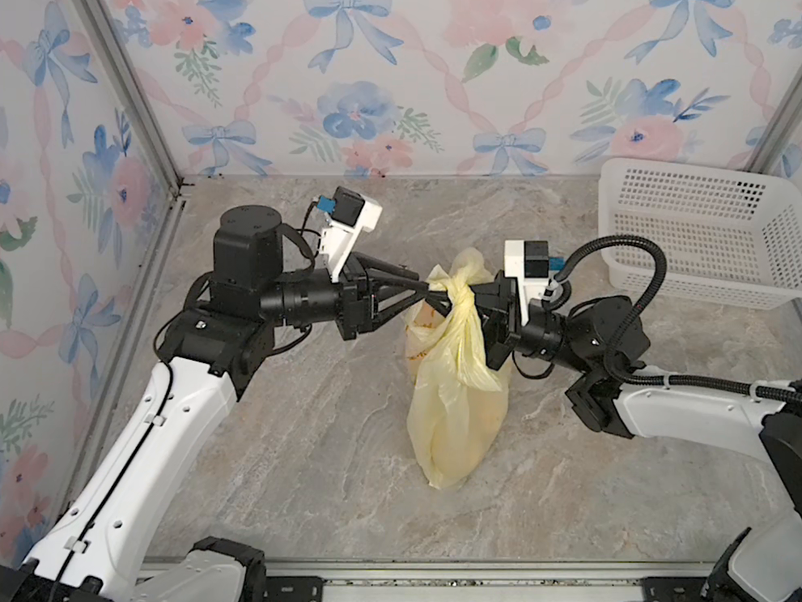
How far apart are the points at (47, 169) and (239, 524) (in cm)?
57.1
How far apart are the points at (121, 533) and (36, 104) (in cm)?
66.9
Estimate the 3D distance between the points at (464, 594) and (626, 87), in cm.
87.1
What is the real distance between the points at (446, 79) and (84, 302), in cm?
71.6
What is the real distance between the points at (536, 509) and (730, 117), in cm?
80.6
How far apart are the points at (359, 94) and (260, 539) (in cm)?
75.0
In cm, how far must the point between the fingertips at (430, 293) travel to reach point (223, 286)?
22.6
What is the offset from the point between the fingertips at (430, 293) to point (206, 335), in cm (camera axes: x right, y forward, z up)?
-19.9, -14.5, -2.5
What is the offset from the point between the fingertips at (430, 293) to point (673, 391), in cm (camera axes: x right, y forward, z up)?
24.1, -8.2, -9.0
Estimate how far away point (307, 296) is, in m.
0.61
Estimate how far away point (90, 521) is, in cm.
42.0
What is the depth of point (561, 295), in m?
0.69
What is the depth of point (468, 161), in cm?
124.7
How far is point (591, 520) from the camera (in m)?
0.83
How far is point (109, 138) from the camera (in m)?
1.06
